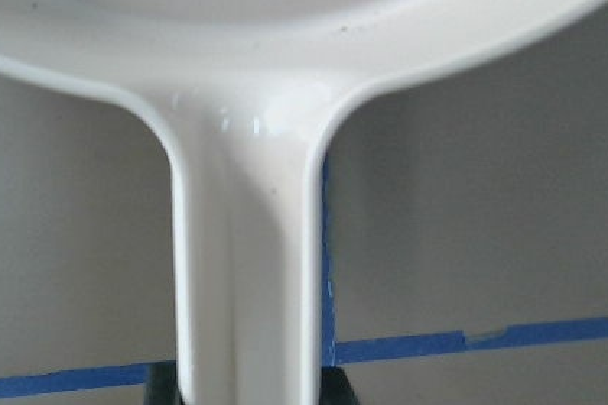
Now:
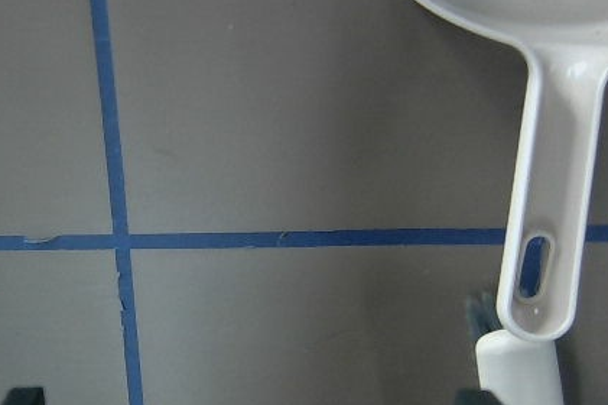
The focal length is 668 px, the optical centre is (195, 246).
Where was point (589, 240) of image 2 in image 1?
[398, 360]
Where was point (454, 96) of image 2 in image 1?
hidden
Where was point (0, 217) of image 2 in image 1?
out of view
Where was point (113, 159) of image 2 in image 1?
out of view
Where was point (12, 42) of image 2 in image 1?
out of view
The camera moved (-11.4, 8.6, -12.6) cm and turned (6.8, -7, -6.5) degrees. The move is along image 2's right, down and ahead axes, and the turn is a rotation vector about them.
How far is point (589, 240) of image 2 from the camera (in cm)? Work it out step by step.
Match in image 1: (398, 360)
Lens distortion: small
Without the rotation = (398, 360) rotated by (-6.8, 7, 6.5) degrees = (479, 480)
Shift in y = 480 - 240 = 240 px
Pixels from centre = 480 - 246 = 234 px
Depth = (focal length × move down - pixels from centre × move ahead) / shift = (668 × 8.6 - 234 × (-12.6)) / 240 = (5744.8 - (-2948.4)) / 240 = 8693.2 / 240 = 36.2 cm
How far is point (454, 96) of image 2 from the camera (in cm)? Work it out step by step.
Match in image 1: hidden, so can't triangulate
Depth ≈ 36.1 cm
